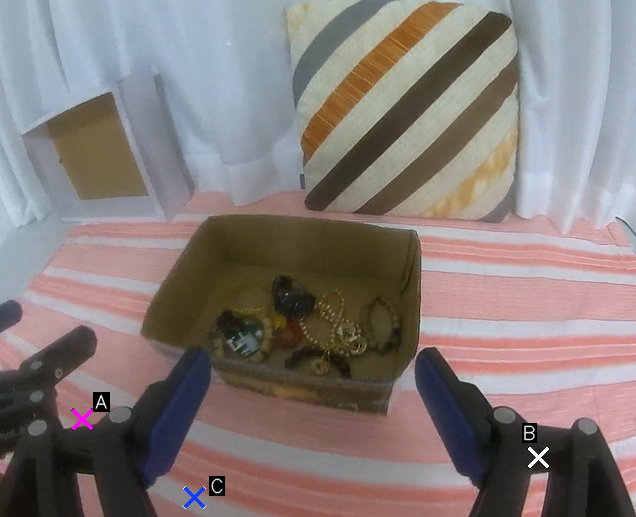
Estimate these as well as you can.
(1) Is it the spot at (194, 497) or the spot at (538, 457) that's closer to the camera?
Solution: spot at (538, 457)
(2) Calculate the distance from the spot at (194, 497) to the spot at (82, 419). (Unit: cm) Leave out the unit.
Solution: 20.2
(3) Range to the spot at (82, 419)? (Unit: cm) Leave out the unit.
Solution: 29.9
